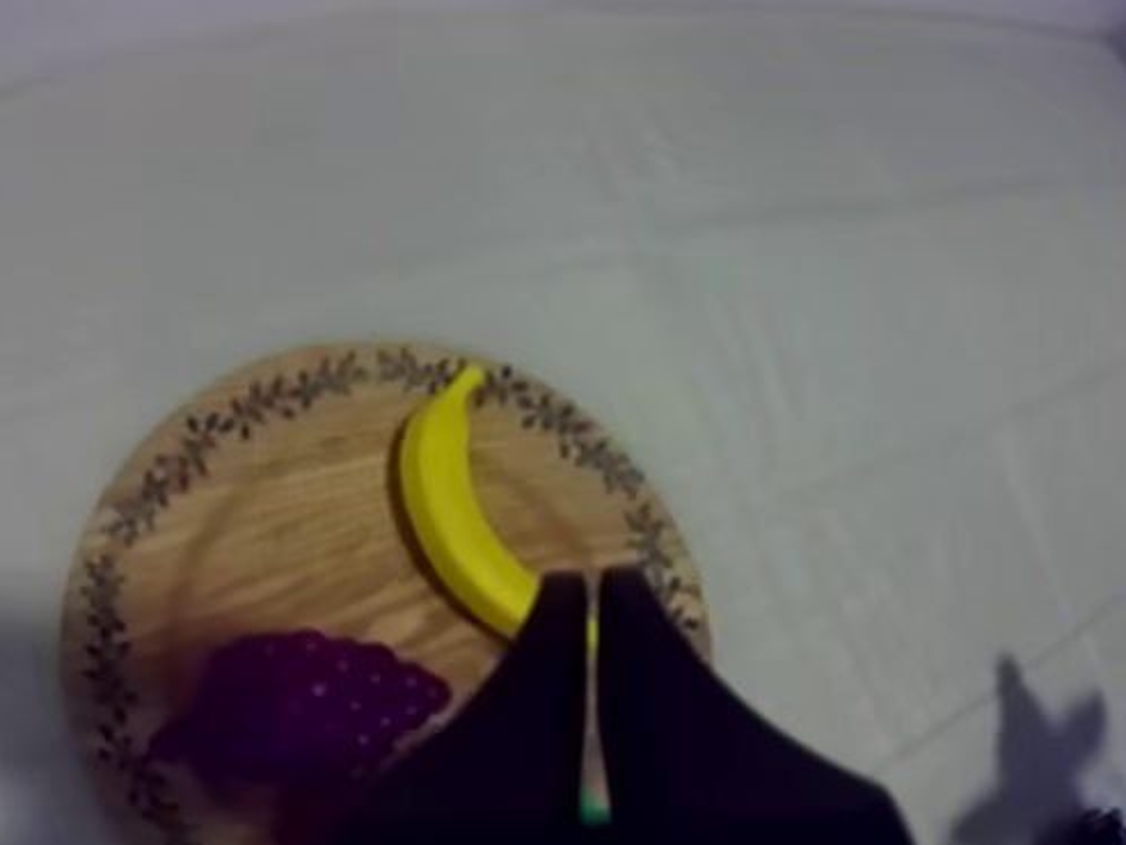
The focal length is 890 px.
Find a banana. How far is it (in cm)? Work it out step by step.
Location: (452, 516)
Edge pixels: (431, 398), (495, 635)
Apparent size = √((495 − 431)² + (635 − 398)²) = 245 px
True size ≈ 12.1 cm
Distance = focal length × true size ÷ apparent size = 890 × 12.1 ÷ 245 = 44.0 cm
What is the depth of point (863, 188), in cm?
64.4
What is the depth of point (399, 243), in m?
0.496
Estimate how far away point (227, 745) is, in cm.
34.6
